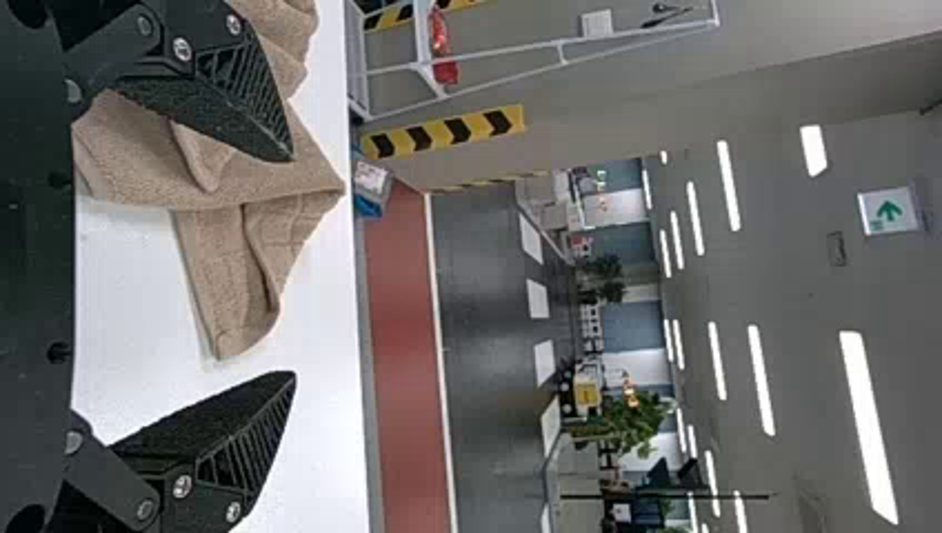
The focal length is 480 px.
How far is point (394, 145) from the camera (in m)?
2.29
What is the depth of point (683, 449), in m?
10.69
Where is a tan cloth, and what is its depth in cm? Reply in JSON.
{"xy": [249, 205], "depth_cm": 36.1}
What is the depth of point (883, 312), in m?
2.97
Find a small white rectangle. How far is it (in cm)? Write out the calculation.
Pixel: (887, 205)
Edges: (886, 189), (892, 231)
Apparent size = sqrt((892 - 886)^2 + (231 - 189)^2) = 42 px
Physical size: about 22.1 cm
Depth = focal length * physical size / apparent size = 480 * 22.1 / 42 = 252.6 cm
